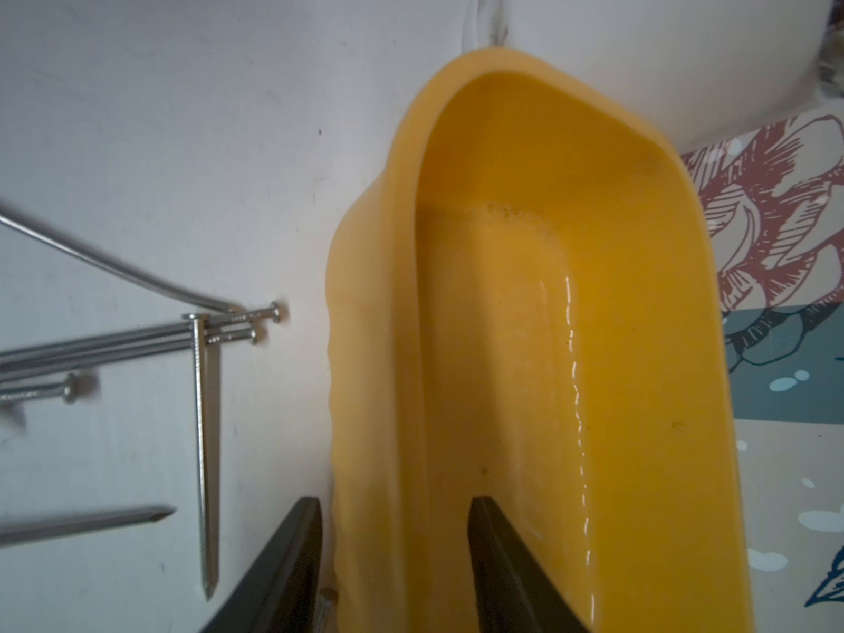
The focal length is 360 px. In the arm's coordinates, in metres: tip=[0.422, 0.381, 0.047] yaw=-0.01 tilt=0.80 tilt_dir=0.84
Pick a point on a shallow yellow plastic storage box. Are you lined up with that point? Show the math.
Shallow yellow plastic storage box: at (528, 341)
Spot straight below the gripper: (349, 484)
Error right in the image ≈ 0.097 m
Error up in the image ≈ 0.046 m
Image right, in the arm's axes = (cos(yaw), sin(yaw)) = (cos(-0.01), sin(-0.01)) = (1.000, -0.010)
Image up, in the arm's axes = (-sin(yaw), cos(yaw)) = (0.010, 1.000)
Move = error right × image right + error up × image up = 0.097 × (1.000, -0.010) + 0.046 × (0.010, 1.000) = (0.097, 0.045) m
New position = tip + move = (0.422, 0.381) + (0.097, 0.045) = (0.519, 0.426) m
Length of the move = √(0.097² + 0.045²) = 0.107 m
Lined up (within 0.02 m)? 0.107 ≥ 0.02, so no
